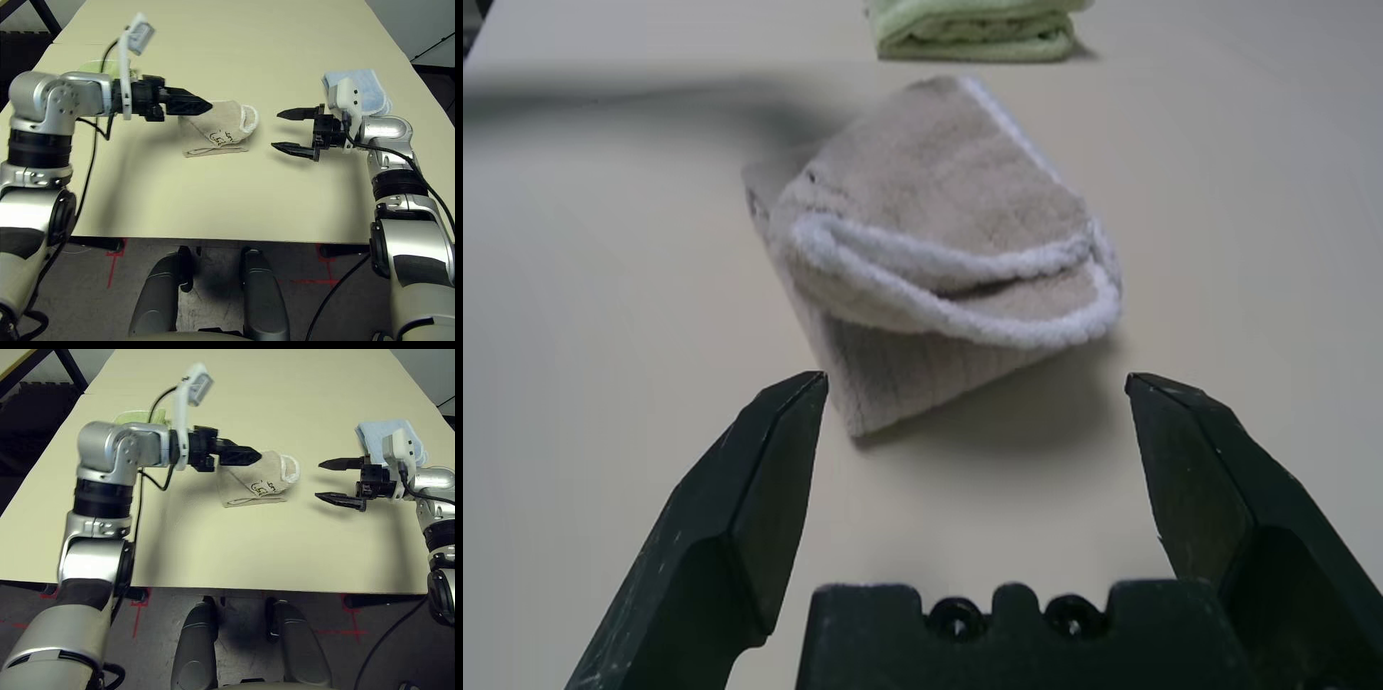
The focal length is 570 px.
What's the distance from my viewpoint to the spot at pixel (x=489, y=446)?
In camera coordinates, the spot at pixel (x=489, y=446) has a depth of 18 cm.

Check if the lime-green cloth located at (x=974, y=26) is closer to camera than the spot at pixel (x=780, y=421). Return a boolean.
False

How far away does the spot at pixel (x=1105, y=394) sit from the point where this was shot?
In camera coordinates, the spot at pixel (x=1105, y=394) has a depth of 22 cm.

I'm trying to tell which is farther from the camera, the spot at pixel (x=600, y=303) or the spot at pixel (x=817, y=550).
Between the spot at pixel (x=600, y=303) and the spot at pixel (x=817, y=550), the object deeper in the scene is the spot at pixel (x=600, y=303).

What's the front-to-back distance from the spot at pixel (x=1257, y=541) to the spot at pixel (x=606, y=242), relative to the camera?
The range offset of the spot at pixel (x=606, y=242) beyond the spot at pixel (x=1257, y=541) is 18 cm.

What's the as-the-crow-flies distance from the lime-green cloth located at (x=974, y=26) to the spot at pixel (x=489, y=446)?
As the crow flies, the lime-green cloth located at (x=974, y=26) to the spot at pixel (x=489, y=446) is 37 cm.

